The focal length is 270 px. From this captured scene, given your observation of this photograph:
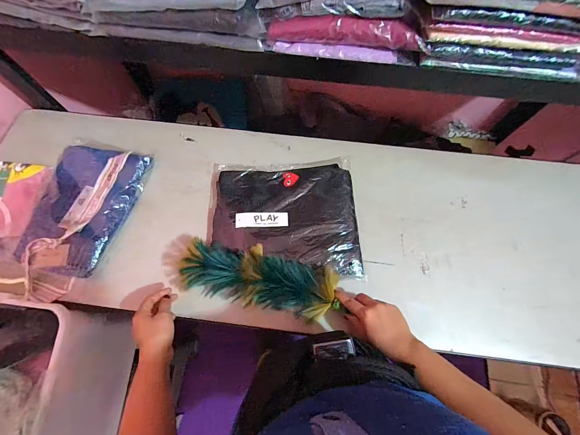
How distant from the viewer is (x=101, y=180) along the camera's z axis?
1.971 feet

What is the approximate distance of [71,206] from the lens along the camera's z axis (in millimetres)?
573

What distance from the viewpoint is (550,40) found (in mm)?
414

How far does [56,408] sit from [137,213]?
15.67 inches

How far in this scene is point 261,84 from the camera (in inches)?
40.89

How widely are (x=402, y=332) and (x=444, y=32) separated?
1.565ft

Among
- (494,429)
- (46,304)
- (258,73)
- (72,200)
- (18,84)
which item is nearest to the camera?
(494,429)

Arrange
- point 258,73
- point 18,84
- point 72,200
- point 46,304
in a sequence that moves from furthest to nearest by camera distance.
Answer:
point 258,73 > point 18,84 > point 72,200 > point 46,304

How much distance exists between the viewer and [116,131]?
2.125 ft

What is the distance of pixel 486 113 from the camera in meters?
1.038

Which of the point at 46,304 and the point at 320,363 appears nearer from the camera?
the point at 320,363

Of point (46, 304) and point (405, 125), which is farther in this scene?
point (405, 125)

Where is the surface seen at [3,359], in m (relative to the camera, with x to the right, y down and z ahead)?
(-0.464, 0.230, 0.437)

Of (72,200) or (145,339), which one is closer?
(145,339)

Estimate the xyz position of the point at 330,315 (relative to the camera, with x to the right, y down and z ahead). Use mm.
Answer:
(82, 201, 552)

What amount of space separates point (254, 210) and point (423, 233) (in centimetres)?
41.9

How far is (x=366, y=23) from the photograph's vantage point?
43.8 centimetres

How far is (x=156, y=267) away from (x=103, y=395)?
1.032 ft

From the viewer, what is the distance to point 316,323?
526mm

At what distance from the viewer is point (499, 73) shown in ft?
1.527

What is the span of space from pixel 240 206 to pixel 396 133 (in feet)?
2.624

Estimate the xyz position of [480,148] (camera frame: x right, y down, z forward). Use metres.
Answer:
(0.802, -0.289, 1.136)

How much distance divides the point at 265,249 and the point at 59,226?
16.66 inches
